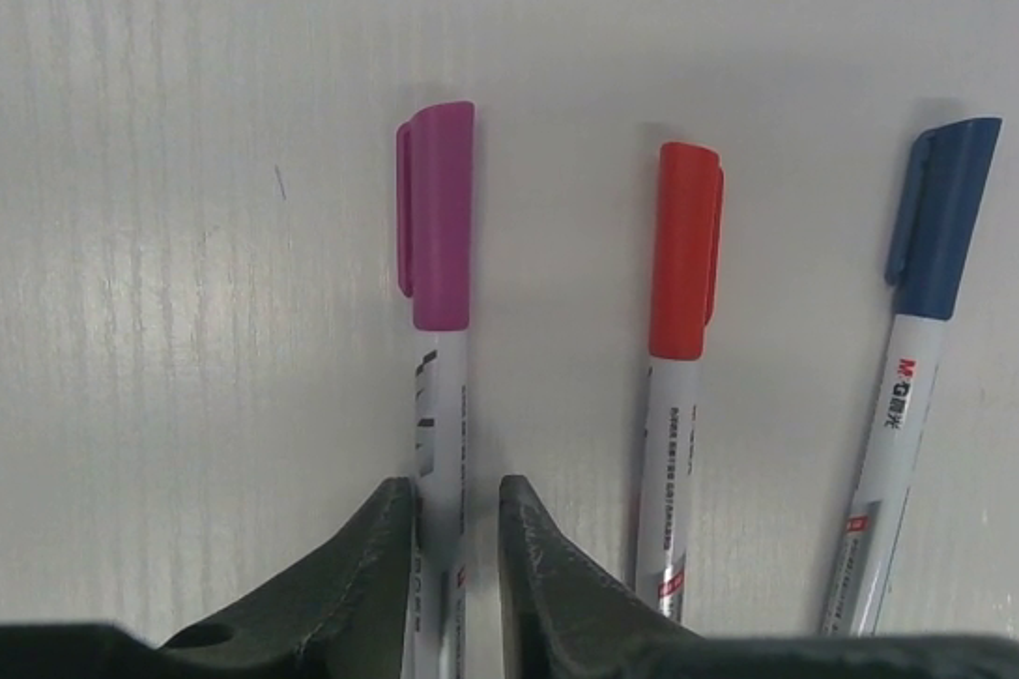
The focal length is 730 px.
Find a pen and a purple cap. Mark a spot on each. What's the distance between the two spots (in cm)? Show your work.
Pen: at (948, 156), depth ≈ 14.6 cm
Purple cap: at (434, 143), depth ≈ 13.0 cm
Difference in the image plane ≈ 10.3 cm
Depth difference = 14.6 - 13.0 = 1.6 cm
Total distance = √(difference in the image plane² + depth difference²) = √(10.3² + 1.6²) = 10.4 cm
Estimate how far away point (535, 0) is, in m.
0.137
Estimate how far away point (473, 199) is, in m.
0.142
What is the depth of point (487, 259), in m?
0.144
